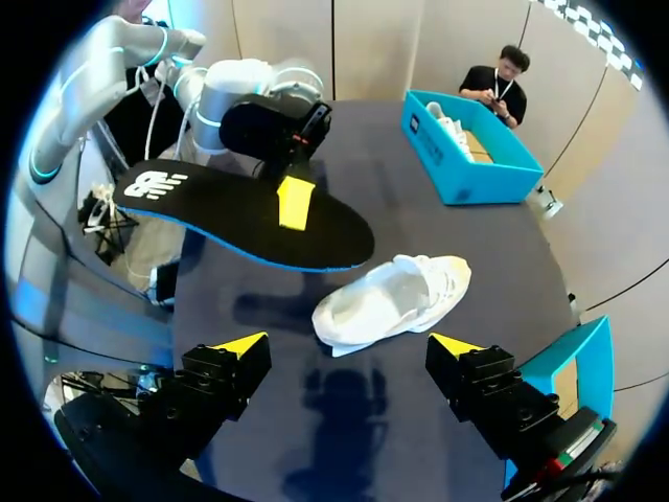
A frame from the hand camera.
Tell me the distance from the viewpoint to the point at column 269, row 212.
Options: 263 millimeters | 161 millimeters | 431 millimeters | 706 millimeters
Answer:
161 millimeters
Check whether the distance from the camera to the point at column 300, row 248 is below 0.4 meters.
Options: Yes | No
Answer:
Yes
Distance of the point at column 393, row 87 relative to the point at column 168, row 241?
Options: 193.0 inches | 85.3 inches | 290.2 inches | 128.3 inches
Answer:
85.3 inches
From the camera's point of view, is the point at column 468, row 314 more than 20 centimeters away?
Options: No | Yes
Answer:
Yes
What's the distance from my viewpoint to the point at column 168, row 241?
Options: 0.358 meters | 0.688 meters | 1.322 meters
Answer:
1.322 meters
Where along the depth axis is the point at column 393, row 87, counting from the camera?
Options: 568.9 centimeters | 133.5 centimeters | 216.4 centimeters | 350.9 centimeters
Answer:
133.5 centimeters
